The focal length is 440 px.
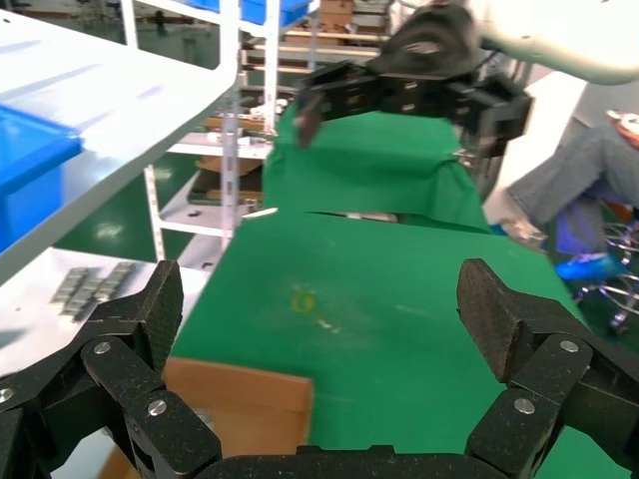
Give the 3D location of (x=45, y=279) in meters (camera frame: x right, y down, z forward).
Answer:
(-0.526, 0.078, 0.793)

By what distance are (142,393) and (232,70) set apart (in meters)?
0.678

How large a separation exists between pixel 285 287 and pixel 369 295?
0.138m

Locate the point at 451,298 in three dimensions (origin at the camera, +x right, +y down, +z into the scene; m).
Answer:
(0.215, 0.098, 0.727)

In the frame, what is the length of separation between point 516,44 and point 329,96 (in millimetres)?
354

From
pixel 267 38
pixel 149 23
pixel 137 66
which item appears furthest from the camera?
pixel 149 23

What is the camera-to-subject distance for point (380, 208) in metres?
1.420

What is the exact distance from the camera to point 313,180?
137.6 centimetres

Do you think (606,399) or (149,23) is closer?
(606,399)

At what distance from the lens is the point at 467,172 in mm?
1354

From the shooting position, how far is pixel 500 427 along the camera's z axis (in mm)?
80

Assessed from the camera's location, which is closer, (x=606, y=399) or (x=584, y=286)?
(x=606, y=399)

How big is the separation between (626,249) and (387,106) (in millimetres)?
2329

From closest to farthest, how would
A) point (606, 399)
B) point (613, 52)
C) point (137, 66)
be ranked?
point (606, 399), point (613, 52), point (137, 66)

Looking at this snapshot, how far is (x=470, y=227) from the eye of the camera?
1.300 m

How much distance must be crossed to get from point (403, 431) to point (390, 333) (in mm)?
159

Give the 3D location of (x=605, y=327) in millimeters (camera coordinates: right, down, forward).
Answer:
(1263, 392, 1998)

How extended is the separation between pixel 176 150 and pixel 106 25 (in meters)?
3.625

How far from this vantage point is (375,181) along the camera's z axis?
1.375 metres

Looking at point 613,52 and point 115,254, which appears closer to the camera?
point 613,52

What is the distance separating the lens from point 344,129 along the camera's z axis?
1406 millimetres

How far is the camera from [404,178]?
53.84 inches

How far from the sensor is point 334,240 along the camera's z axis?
84.1 cm
